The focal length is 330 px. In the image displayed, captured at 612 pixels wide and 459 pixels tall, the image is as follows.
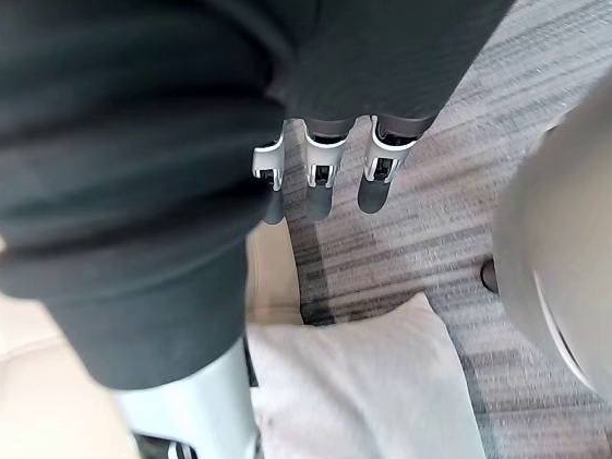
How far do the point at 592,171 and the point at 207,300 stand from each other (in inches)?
6.43

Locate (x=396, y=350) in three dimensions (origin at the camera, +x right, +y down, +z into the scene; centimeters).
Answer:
(11.7, 15.7, 42.6)

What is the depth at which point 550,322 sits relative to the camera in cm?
17.0

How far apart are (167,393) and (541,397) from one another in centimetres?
59.8

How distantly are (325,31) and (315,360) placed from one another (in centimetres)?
35.0

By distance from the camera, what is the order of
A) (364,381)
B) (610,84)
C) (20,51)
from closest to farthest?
(20,51) < (610,84) < (364,381)

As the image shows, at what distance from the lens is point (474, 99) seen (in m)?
0.577

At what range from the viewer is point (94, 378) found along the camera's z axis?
6.3 centimetres

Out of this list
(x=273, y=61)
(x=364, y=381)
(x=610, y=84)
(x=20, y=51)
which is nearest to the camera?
(x=20, y=51)

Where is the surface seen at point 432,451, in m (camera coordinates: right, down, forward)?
(0.142, 0.250, 0.367)

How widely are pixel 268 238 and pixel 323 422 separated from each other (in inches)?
12.41

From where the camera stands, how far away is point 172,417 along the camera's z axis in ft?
0.213

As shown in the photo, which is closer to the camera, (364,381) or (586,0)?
(364,381)

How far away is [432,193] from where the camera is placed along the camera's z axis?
1.914 ft

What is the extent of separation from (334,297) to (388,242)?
0.145m

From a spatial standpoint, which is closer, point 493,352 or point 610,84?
point 610,84

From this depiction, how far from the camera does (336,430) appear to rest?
32.4cm

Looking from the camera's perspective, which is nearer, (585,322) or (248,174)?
(248,174)

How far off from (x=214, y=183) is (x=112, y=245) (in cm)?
1.9

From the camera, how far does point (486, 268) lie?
530mm

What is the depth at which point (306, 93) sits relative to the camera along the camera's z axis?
8.0cm

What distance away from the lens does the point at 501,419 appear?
1.633 feet

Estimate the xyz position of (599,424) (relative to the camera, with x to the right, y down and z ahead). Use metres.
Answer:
(0.404, 0.269, 0.452)
